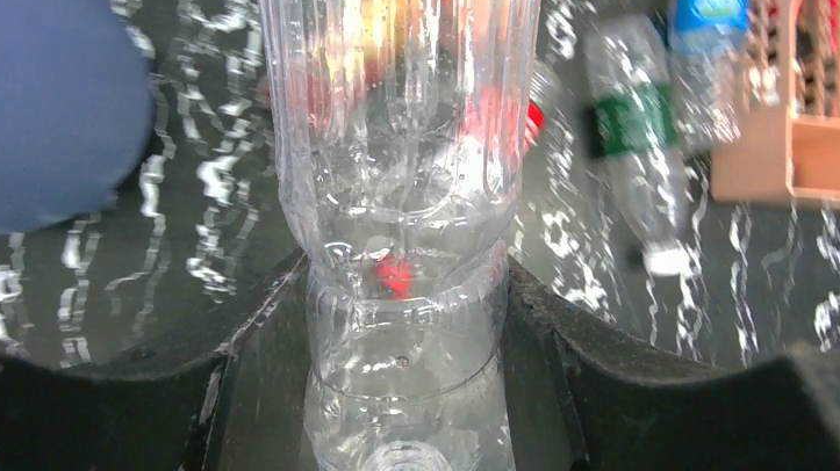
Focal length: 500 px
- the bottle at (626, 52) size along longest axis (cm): 23.5
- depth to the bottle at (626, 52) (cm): 44.6
